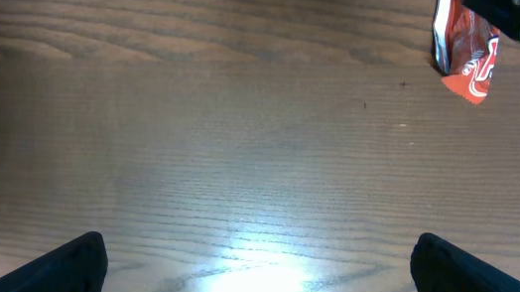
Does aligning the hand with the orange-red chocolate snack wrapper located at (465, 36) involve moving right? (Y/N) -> Y
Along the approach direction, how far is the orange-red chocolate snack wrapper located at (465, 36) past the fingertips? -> 21.6 cm
